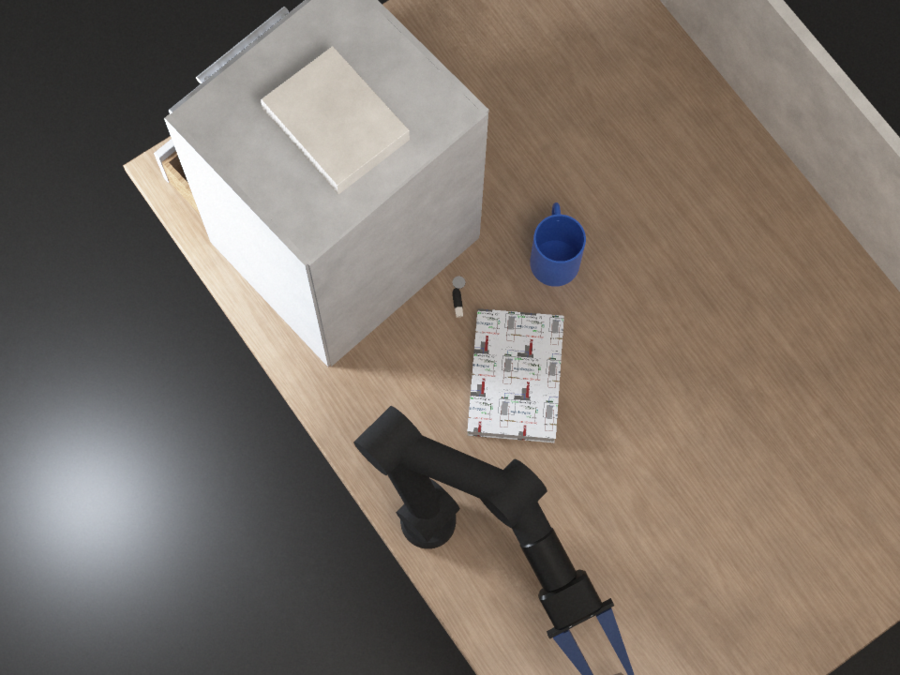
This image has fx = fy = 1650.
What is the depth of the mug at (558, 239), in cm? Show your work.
True size ≈ 12.0 cm
Edges: (548, 285), (565, 215)
Size in the image = √((565 − 548)² + (285 − 215)²) = 72 px
Depth = focal length × true size ÷ size in the image = 1650 × 12.0 ÷ 72 = 275.0 cm
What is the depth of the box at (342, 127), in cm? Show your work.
True size ≈ 16.9 cm
Edges: (295, 74), (375, 164)
Size in the image = √((375 − 295)² + (164 − 74)²) = 120 px
Depth = focal length × true size ÷ size in the image = 1650 × 16.9 ÷ 120 = 232.4 cm
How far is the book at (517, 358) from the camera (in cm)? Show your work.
True size ≈ 20.8 cm
Edges: (511, 439), (521, 312)
Size in the image = √((521 − 511)² + (439 − 312)²) = 127 px
Depth = focal length × true size ÷ size in the image = 1650 × 20.8 ÷ 127 = 270.2 cm
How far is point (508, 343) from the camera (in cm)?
263.3
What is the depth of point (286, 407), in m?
3.249
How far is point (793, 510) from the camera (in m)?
2.588
